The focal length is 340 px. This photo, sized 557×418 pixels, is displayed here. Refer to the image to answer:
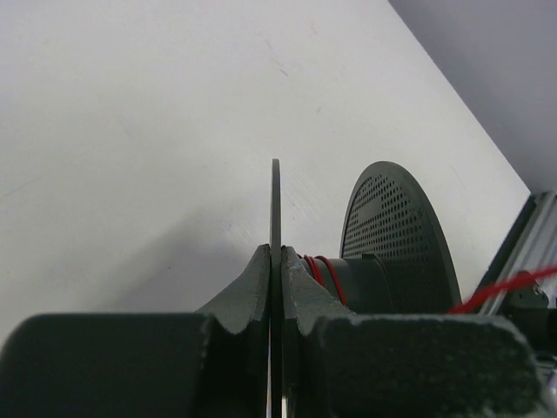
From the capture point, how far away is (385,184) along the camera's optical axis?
0.181 m

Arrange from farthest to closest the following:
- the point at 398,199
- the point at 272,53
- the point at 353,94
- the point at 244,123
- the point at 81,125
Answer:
the point at 353,94 → the point at 272,53 → the point at 244,123 → the point at 81,125 → the point at 398,199

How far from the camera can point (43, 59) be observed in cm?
33.4

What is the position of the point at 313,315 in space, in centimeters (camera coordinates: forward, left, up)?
(7.6, -0.7, -2.2)

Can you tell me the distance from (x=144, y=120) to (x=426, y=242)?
0.319 m

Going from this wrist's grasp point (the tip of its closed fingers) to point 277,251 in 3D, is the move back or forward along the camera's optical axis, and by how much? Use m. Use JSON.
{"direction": "back", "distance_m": 0.021}

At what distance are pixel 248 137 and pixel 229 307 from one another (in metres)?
0.348

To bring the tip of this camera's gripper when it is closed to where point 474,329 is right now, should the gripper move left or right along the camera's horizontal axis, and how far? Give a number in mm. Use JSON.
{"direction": "right", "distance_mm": 20}

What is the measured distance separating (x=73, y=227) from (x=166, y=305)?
4.33 inches

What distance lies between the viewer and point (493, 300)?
20.40 inches

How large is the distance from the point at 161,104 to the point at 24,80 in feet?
0.408

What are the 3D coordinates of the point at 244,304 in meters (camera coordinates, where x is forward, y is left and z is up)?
(0.084, 0.009, -0.022)

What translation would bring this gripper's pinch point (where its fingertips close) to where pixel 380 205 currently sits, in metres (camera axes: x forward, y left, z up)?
(0.035, -0.056, 0.022)

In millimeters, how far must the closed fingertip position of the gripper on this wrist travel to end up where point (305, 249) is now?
253

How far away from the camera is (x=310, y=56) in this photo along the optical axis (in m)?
0.484

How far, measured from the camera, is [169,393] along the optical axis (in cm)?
2.9

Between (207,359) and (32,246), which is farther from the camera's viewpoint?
(32,246)

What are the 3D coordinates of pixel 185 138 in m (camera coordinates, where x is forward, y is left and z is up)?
(0.375, 0.105, 0.084)

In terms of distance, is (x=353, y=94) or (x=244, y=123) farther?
(x=353, y=94)

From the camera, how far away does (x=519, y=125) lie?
615mm

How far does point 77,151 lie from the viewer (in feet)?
1.066

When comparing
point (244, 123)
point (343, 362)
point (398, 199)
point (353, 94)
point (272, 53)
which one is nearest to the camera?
point (343, 362)

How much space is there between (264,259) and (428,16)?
0.666 metres

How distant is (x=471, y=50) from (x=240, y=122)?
46.1 centimetres

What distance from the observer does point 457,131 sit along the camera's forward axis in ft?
1.901

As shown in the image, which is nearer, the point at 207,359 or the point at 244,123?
the point at 207,359

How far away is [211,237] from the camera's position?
1.174 ft
